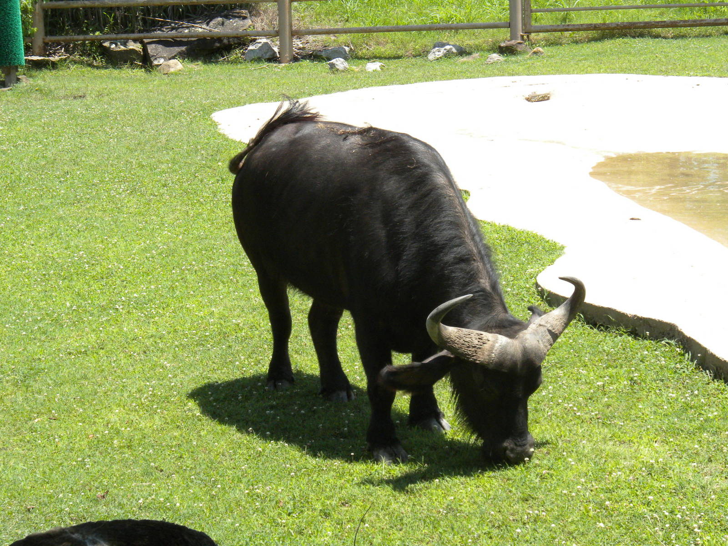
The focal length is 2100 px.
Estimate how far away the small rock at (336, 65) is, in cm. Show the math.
Endpoints: (327, 63), (348, 64)
Physical size ≈ 23.1 cm
Apparent size = √((348 - 327)² + (64 - 63)²) = 21 px
Distance from the camera = focal length × physical size / apparent size = 2100 × 23.1 / 21 = 2310.0 cm
